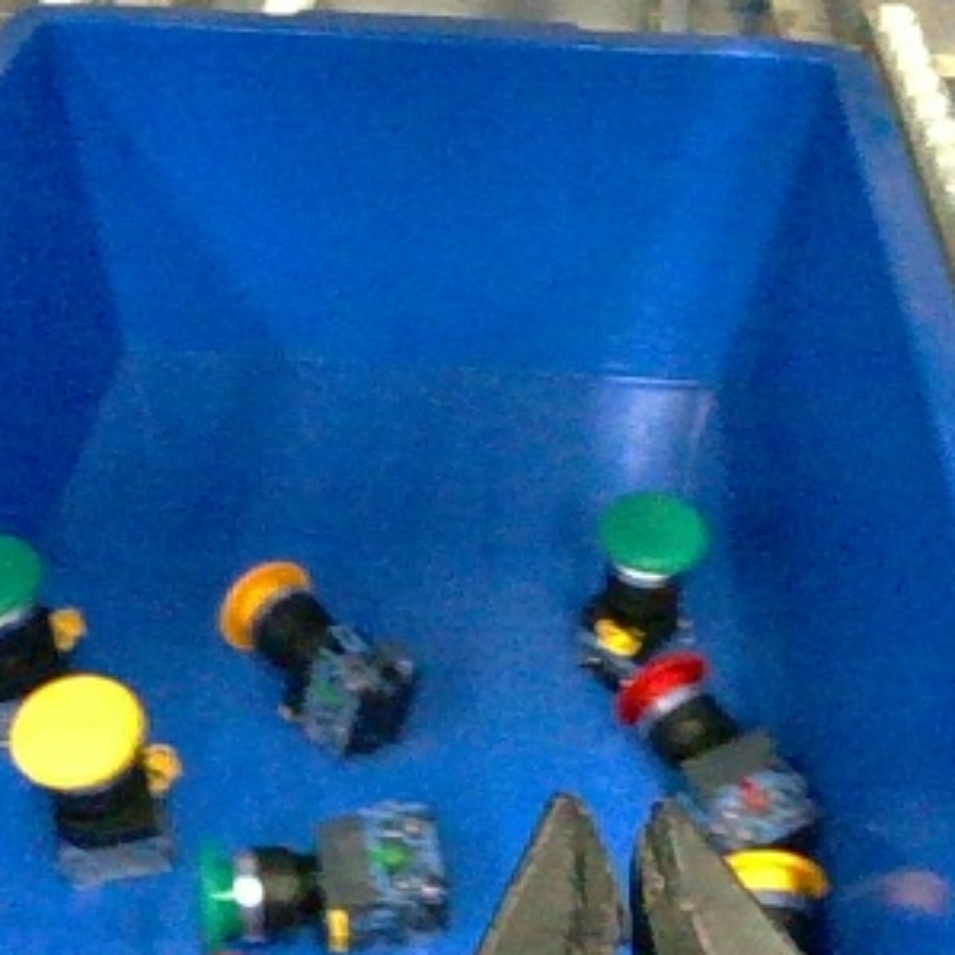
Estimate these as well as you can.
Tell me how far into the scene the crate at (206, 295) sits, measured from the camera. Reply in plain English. Along the camera's viewing axis, the crate at (206, 295) is 24.5 inches out.
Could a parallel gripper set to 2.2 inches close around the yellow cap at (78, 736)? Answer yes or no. yes
